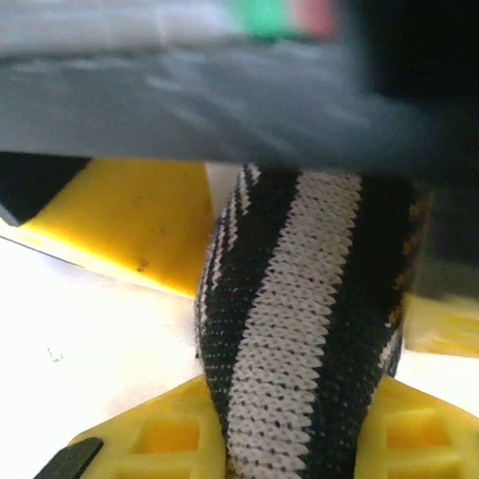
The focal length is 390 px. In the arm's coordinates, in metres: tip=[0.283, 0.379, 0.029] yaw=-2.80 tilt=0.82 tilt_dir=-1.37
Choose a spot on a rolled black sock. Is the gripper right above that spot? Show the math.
Rolled black sock: pixel (295, 329)
Where the gripper would land: (278, 392)
Gap right in the image ≈ -0.003 m
Gap up in the image ≈ 0.010 m
Image right, in the arm's axes = (cos(yaw), sin(yaw)) = (cos(-2.80), sin(-2.80)) = (-0.942, -0.335)
Image up, in the arm's axes = (-sin(yaw), cos(yaw)) = (0.335, -0.942)
Move = gap right · image right + gap up · image up = -0.003 · (-0.942, -0.335) + 0.010 · (0.335, -0.942) = (0.006, -0.008) m
Goal = tip + move = (0.283, 0.379) + (0.006, -0.008) = (0.289, 0.371) m
Length of the move = √(0.006² + (-0.008)²) = 0.010 m
Lined up (within 0.02 m)? 0.010 < 0.02, so yes
